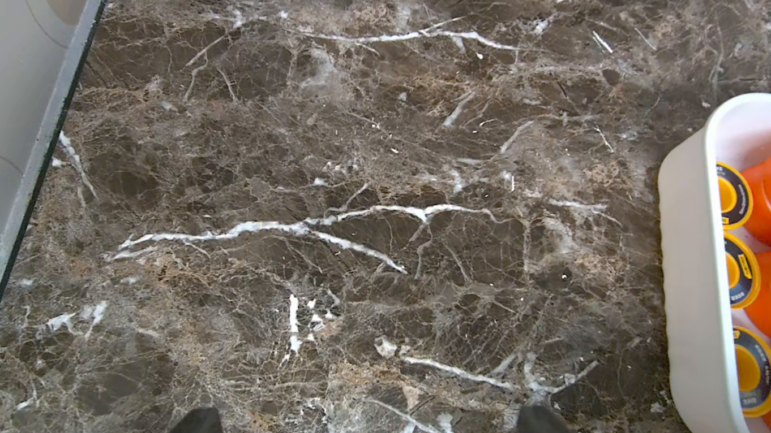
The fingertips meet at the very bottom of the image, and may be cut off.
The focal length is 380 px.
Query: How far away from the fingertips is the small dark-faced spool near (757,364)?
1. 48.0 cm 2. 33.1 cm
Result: 2.
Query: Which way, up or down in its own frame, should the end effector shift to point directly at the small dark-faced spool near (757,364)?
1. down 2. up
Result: 1.
